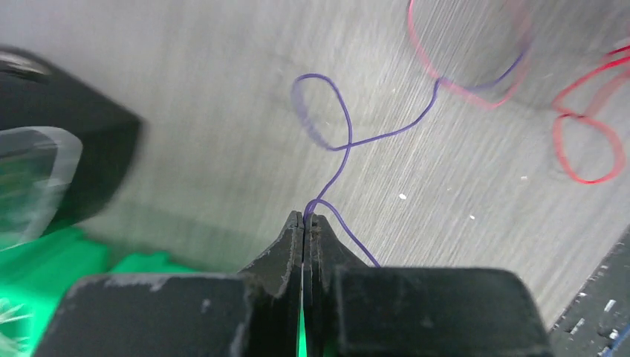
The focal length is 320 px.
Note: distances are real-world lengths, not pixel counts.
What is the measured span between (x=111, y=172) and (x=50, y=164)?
0.05 meters

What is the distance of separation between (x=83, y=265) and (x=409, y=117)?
0.26 metres

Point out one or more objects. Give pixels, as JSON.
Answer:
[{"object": "purple wire", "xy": [337, 142]}]

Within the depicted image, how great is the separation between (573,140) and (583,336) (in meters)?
0.19

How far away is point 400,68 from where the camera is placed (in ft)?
0.74

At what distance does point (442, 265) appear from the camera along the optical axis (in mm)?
275

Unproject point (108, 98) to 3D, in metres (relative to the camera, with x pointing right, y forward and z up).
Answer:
(-0.148, 0.228, 0.058)

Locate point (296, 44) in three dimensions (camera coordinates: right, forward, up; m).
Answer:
(-0.013, 0.220, 0.092)

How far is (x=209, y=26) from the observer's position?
0.22 meters

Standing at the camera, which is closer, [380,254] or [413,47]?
[413,47]

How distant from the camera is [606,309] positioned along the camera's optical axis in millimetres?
290

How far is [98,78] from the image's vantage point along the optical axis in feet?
0.74

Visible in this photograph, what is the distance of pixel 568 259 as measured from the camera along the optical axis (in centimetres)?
27.5

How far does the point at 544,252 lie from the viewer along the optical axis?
272 mm

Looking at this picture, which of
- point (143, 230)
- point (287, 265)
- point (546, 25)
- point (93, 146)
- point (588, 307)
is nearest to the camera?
point (287, 265)

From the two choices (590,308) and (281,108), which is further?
(590,308)

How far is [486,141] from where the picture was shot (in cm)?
24.2

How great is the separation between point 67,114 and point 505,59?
28.8 cm
